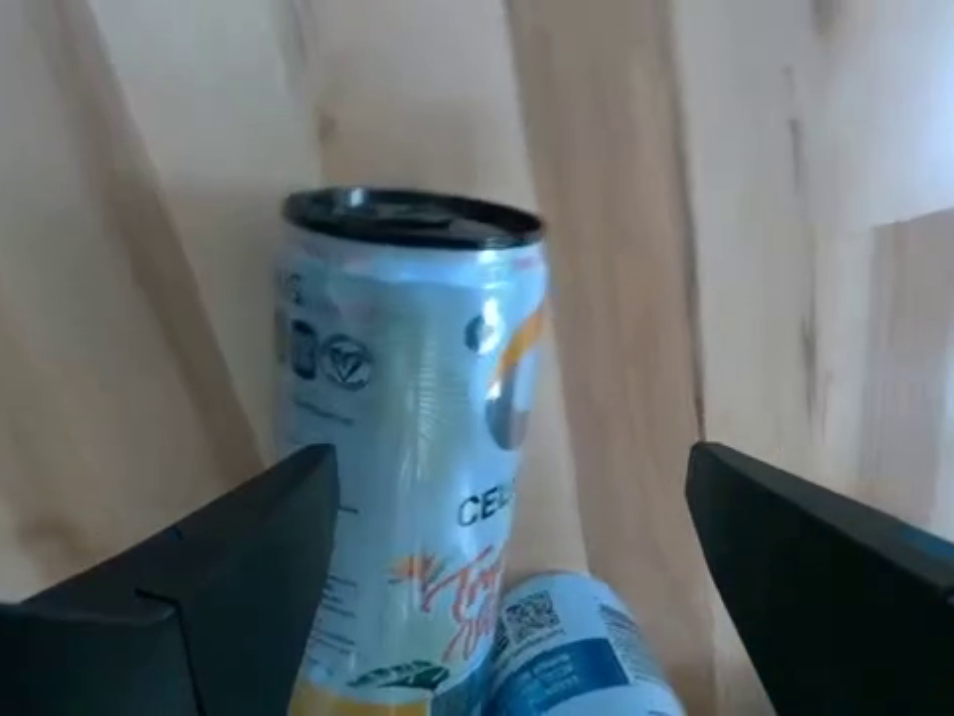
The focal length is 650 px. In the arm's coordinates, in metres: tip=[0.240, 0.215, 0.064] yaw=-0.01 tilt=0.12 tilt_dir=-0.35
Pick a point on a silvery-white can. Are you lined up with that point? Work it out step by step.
Silvery-white can: pixel (408, 416)
Where the gripper would land: (503, 414)
Error right in the picture ≈ -0.018 m
Error up in the picture ≈ 0.003 m
Picture right, in the arm's axes = (cos(yaw), sin(yaw)) = (cos(-0.01), sin(-0.01)) = (1.000, -0.010)
Picture up, in the arm's axes = (-sin(yaw), cos(yaw)) = (0.010, 1.000)
Move = error right × picture right + error up × picture up = -0.018 × (1.000, -0.010) + 0.003 × (0.010, 1.000) = (-0.018, 0.003) m
Goal = tip + move = (0.240, 0.215) + (-0.018, 0.003) = (0.222, 0.218) m
Distance to move = √((-0.018)² + 0.003²) = 0.018 m
Lined up (within 0.02 m)? 0.018 < 0.02, so yes
